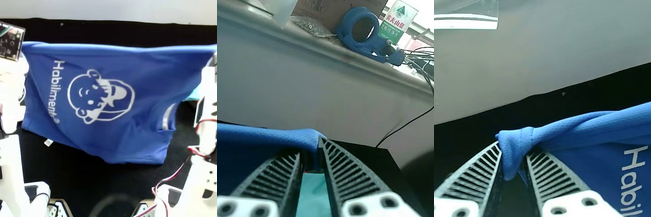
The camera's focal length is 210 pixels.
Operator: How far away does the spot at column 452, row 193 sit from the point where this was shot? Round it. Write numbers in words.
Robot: eight centimetres
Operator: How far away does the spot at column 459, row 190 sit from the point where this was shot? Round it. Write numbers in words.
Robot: eight centimetres
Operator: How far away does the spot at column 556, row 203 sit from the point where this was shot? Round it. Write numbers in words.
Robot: eight centimetres
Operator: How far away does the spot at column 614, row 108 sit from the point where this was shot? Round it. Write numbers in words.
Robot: forty-four centimetres
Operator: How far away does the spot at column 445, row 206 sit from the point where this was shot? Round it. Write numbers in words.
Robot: seven centimetres
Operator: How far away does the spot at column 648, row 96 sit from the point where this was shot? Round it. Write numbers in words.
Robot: forty-four centimetres
